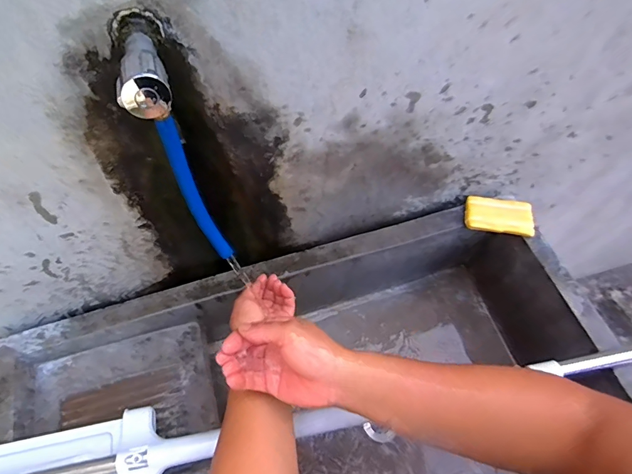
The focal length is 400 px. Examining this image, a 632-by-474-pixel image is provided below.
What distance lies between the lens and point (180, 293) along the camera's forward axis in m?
0.60

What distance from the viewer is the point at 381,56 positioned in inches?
15.91

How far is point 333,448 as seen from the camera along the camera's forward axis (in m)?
0.68

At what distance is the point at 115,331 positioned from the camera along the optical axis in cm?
59.0

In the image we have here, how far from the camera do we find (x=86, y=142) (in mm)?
360

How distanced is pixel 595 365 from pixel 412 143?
0.37m

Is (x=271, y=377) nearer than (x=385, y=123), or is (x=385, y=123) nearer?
(x=271, y=377)

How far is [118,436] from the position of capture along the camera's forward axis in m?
0.49

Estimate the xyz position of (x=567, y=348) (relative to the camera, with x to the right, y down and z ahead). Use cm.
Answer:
(36.4, 16.4, 62.9)

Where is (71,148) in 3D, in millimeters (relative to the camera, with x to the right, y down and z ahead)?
(-231, -84, 359)

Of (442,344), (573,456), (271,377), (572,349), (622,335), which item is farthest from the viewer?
(622,335)

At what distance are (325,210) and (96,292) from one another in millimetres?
368

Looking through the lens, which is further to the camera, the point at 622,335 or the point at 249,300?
the point at 622,335

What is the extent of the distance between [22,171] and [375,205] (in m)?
0.46

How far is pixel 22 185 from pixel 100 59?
0.549 feet

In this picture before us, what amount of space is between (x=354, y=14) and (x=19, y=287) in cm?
52.2

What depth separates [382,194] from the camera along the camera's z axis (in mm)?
615

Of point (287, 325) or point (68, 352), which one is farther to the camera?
point (68, 352)

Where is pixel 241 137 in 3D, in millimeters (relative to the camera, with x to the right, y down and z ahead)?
(-81, -107, 426)

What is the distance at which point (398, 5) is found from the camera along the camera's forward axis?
36.2 cm

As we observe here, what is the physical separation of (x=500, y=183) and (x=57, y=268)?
0.69m

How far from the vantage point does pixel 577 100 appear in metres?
0.57

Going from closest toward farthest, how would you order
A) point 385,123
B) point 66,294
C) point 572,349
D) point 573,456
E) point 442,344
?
1. point 573,456
2. point 385,123
3. point 66,294
4. point 572,349
5. point 442,344
